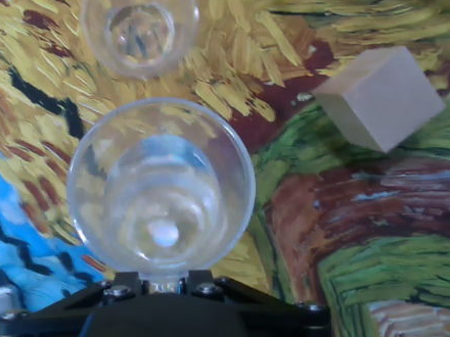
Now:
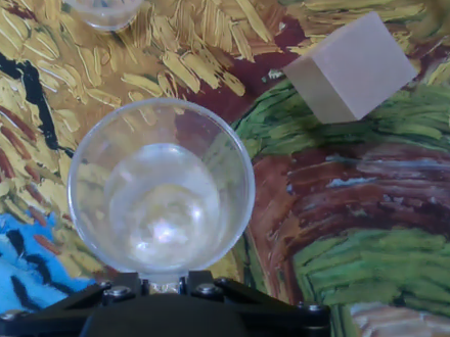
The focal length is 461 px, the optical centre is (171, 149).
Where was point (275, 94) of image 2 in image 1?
[304, 116]
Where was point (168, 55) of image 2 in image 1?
[200, 85]
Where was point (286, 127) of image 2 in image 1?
[314, 149]
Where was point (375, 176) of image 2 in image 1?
[398, 189]
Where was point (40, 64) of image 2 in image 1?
[79, 100]
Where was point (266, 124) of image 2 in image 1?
[295, 146]
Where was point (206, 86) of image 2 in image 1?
[237, 114]
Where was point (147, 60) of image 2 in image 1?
[180, 91]
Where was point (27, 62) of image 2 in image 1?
[67, 99]
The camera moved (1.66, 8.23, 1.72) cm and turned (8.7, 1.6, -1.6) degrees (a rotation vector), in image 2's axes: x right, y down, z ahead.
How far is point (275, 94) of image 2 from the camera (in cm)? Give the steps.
Match in image 1: (304, 116)
Lens distortion: small
Corrected for the turn = (304, 116) rotated by (-8.7, -1.6, 1.6) degrees = (290, 190)
Shift in y = 190 − 94 = 96 px
Pixels from centre = 190 − 149 = 41 px
Depth = (focal length × move down − pixels from centre × move ahead) ÷ shift = (461 × 8.23 − 41 × 1.72) ÷ 96 = (3794.03 − 70.52) ÷ 96 = 3723.51 ÷ 96 = 38.8 cm
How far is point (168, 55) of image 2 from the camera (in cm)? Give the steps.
Match in image 1: (200, 85)
Lens distortion: small
Corrected for the turn = (200, 85) rotated by (-8.7, -1.6, 1.6) degrees = (188, 156)
Shift in y = 156 − 55 = 101 px
Pixels from centre = 156 − 149 = 7 px
Depth = (focal length × move down − pixels from centre × move ahead) ÷ shift = (461 × 8.23 − 7 × 1.72) ÷ 101 = (3794.03 − 12.04) ÷ 101 = 3781.99 ÷ 101 = 37.4 cm
